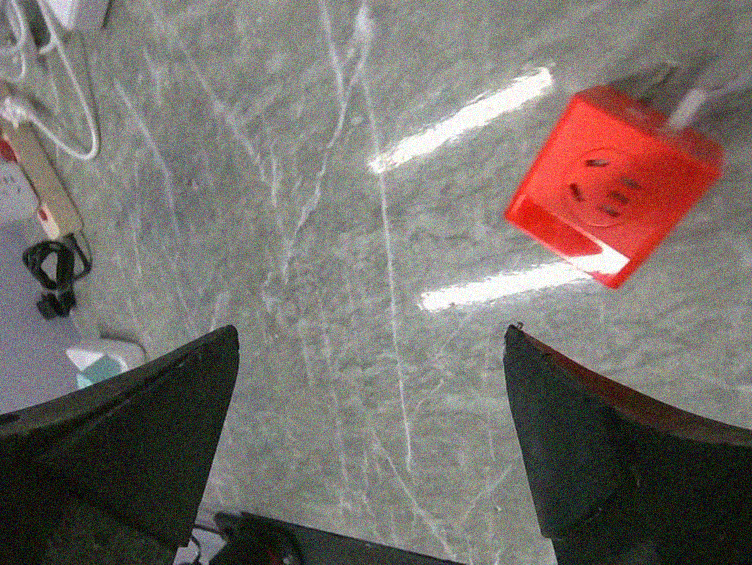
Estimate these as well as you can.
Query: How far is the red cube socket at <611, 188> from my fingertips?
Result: 0.110m
